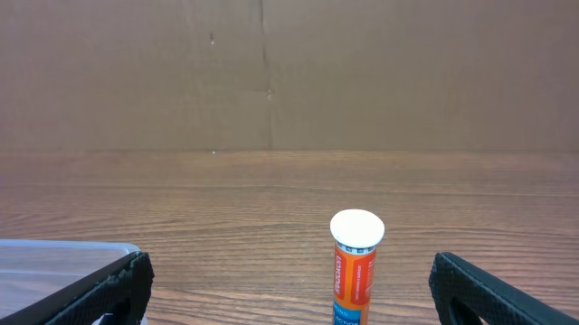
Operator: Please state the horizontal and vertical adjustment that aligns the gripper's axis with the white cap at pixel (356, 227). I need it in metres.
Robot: right 0.046 m / down 0.049 m
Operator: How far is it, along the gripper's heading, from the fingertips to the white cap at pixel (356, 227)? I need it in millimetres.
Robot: 87 mm
